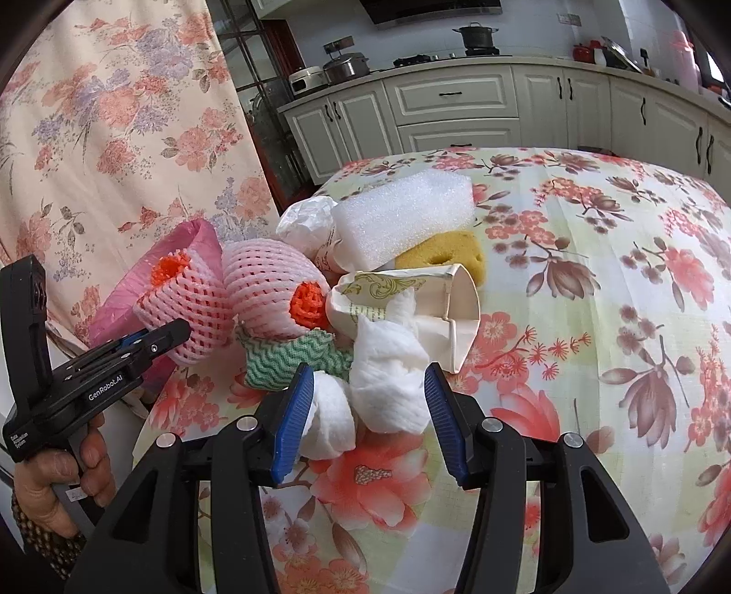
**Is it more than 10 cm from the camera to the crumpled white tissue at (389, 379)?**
Yep

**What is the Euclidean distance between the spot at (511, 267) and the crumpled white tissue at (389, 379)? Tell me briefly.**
About 14.6 cm.

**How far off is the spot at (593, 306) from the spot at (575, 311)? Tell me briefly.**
approx 1.8 cm

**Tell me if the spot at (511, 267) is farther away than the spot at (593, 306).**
Yep

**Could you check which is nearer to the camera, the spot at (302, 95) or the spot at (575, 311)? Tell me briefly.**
The spot at (575, 311), it seems.

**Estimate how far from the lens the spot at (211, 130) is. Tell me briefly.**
Roughly 50.9 cm.

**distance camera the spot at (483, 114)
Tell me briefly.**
About 119.4 cm from the camera.

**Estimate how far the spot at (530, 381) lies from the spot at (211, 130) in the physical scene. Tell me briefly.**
About 75.5 cm, straight-line.

